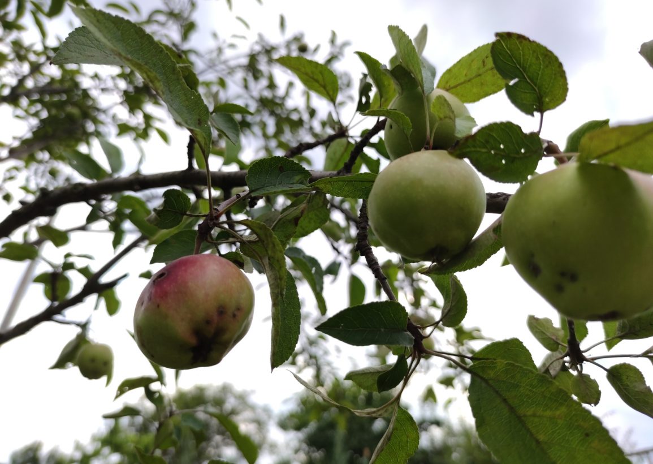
closest between the green leaf at (150, 68) and the tree branch at (369, 252): the green leaf
the ripening red and green apple at (194, 312) grip opening: 6.7 centimeters
the tree branch at (369, 252) grasp width: 0.8 centimeters
